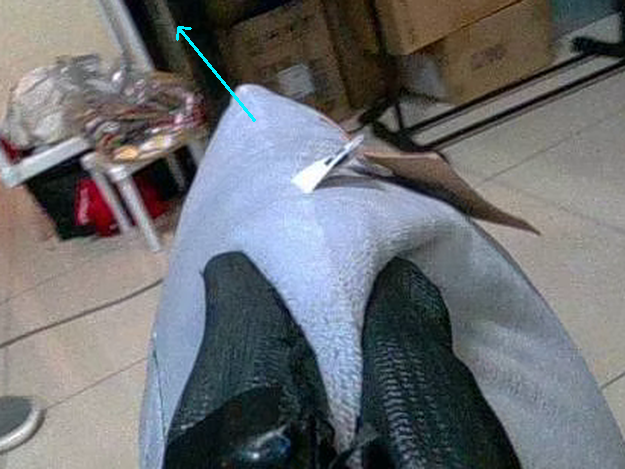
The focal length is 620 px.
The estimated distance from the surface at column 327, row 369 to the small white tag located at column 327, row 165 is 2 inches.
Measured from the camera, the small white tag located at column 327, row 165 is 5 inches away.
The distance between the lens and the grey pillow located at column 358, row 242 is 3 inches.
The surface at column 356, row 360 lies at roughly 3 inches from the camera.
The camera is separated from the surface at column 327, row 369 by 3 inches.
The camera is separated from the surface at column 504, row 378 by 4 inches.
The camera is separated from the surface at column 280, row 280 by 3 inches.
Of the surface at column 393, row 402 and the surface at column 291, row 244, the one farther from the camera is the surface at column 291, row 244.
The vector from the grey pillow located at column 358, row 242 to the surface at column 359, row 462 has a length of 1 inch.
